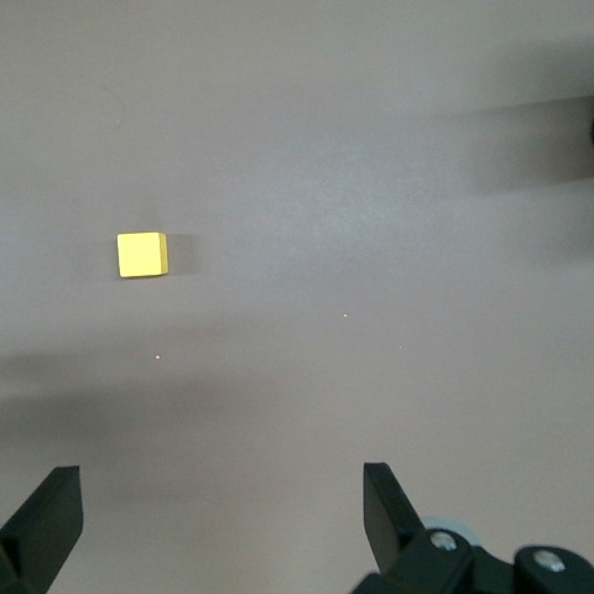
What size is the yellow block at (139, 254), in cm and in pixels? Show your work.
Real size ≈ 5.6 cm
Edge pixels: (119, 254), (167, 254)
Apparent size = 167 − 119 = 48 px
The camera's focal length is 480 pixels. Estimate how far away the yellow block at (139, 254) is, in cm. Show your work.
Distance = focal length × real size / apparent size = 480 × 5.6 / 48 = 56.0 cm
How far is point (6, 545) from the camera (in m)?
0.113
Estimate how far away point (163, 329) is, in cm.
61.6
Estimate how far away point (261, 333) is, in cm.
61.3
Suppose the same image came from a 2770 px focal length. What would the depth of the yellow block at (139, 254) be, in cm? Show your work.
Distance = focal length × real size / apparent size = 2770 × 5.6 / 48 = 323.2 cm
